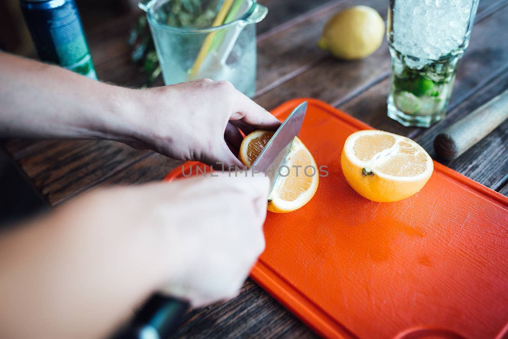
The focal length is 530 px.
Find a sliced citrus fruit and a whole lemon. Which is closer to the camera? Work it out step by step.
Sliced citrus fruit: at (385, 165), depth: about 42.0 cm
Whole lemon: at (353, 33), depth: about 56.7 cm
Depths: 42.0 < 56.7
Closer: sliced citrus fruit
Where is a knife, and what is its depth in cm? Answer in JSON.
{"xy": [280, 145], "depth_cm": 42.6}
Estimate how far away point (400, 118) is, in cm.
51.6
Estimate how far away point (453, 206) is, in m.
0.425
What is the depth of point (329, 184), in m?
0.449
